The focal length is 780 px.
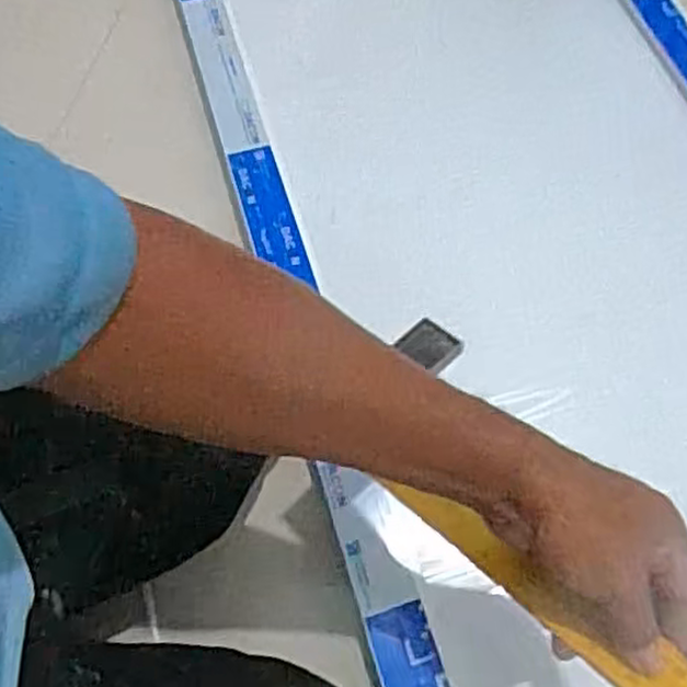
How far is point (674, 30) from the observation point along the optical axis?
35.05 inches

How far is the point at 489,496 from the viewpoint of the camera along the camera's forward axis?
16.23 inches

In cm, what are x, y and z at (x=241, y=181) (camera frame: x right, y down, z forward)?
(-11.1, -18.1, 84.0)

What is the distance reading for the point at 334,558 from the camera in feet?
2.41

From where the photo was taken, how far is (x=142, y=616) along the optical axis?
2.335 feet

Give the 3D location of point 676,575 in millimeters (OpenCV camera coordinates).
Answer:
(183, 124, 439)

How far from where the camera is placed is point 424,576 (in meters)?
0.69

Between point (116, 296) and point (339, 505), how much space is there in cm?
42.4

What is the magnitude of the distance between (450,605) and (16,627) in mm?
369

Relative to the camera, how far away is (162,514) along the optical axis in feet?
1.93

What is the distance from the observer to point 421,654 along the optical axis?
667mm

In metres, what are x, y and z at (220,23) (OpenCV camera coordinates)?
(-0.151, -0.397, 0.921)

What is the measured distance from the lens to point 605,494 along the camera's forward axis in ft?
1.34

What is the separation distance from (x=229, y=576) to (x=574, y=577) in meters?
0.40

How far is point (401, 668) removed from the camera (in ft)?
2.17
